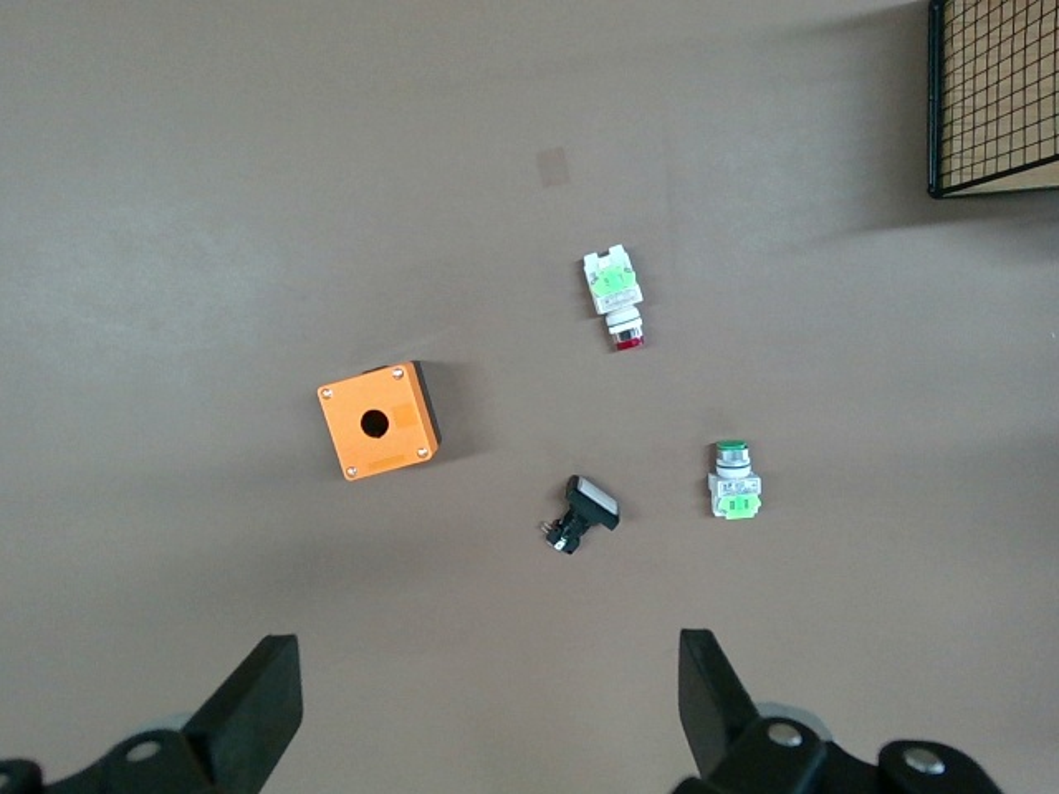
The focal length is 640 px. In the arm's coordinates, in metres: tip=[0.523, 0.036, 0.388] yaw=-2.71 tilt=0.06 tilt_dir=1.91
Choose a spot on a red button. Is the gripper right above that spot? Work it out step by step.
Red button: at (618, 296)
Going straight down, the gripper lands at: (525, 408)
Error right in the picture ≈ 0.077 m
Error up in the picture ≈ 0.093 m
Picture right, in the arm's axes = (cos(yaw), sin(yaw)) = (cos(-2.71), sin(-2.71)) = (-0.908, -0.418)
Picture up, in the arm's axes = (-sin(yaw), cos(yaw)) = (0.418, -0.908)
Move = error right × picture right + error up × picture up = 0.077 × (-0.908, -0.418) + 0.093 × (0.418, -0.908) = (-0.031, -0.117) m
Goal = tip + move = (0.523, 0.036) + (-0.031, -0.117) = (0.492, -0.081) m
Distance to move = √((-0.031)² + (-0.117)²) = 0.121 m
Lined up (within 0.02 m)? 0.121 ≥ 0.02, so no
